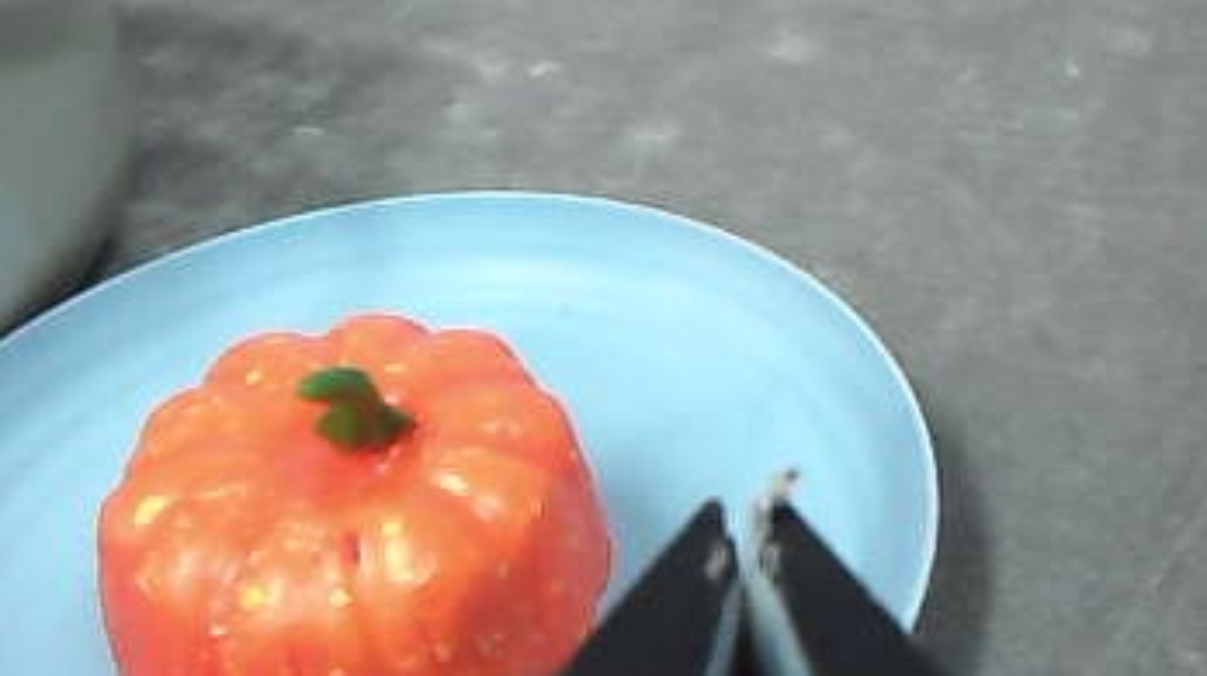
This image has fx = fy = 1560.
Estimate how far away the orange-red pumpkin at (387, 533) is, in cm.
23.1
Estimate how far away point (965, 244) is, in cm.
38.2
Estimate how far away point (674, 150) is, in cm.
42.6
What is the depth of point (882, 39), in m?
0.477
